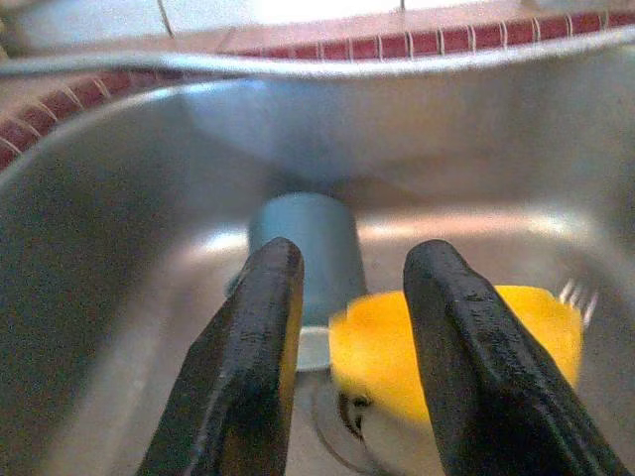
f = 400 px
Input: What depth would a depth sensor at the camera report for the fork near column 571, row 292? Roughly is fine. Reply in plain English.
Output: The depth is 277 millimeters.
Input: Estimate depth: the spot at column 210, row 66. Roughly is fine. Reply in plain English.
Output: I'd estimate 248 millimeters.
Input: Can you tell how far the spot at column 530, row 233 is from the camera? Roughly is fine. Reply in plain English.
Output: Roughly 302 millimeters from the viewpoint.
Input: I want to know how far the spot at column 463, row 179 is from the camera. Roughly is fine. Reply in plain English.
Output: I'd estimate 289 millimeters.
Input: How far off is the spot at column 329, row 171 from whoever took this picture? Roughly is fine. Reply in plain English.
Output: Estimated at 289 millimeters.
